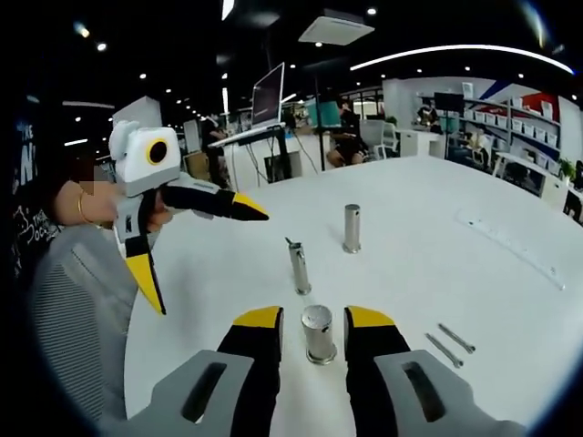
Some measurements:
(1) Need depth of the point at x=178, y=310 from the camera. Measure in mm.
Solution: I'd estimate 190 millimetres.
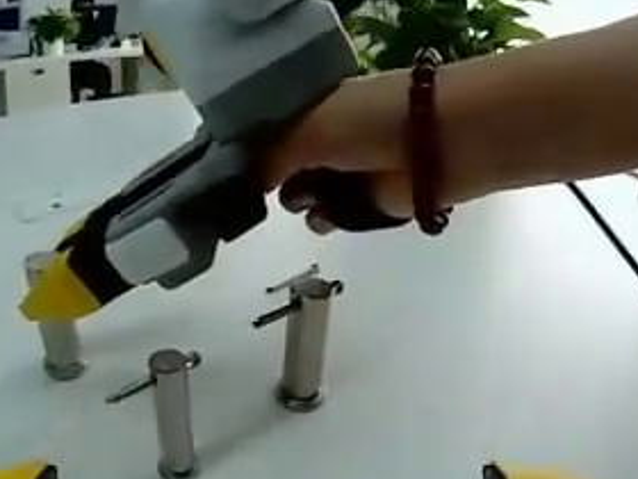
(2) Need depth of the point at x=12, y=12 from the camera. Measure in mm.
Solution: I'd estimate 3765 millimetres.
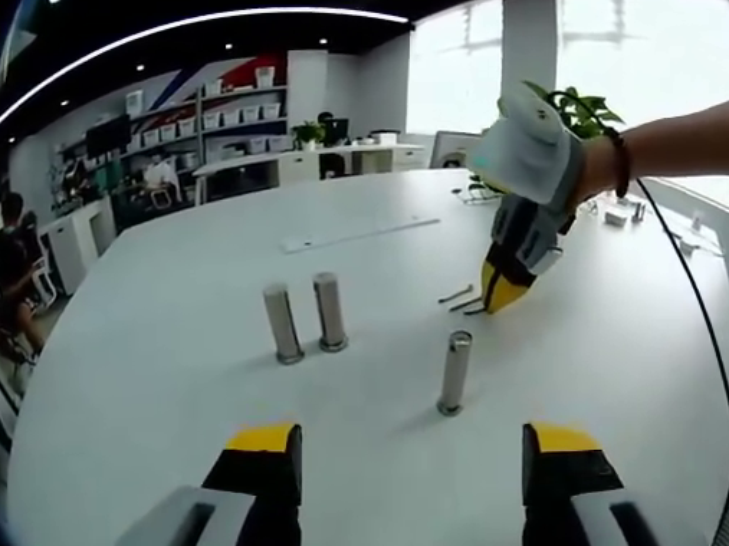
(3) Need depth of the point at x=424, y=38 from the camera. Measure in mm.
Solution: I'd estimate 3254 millimetres.
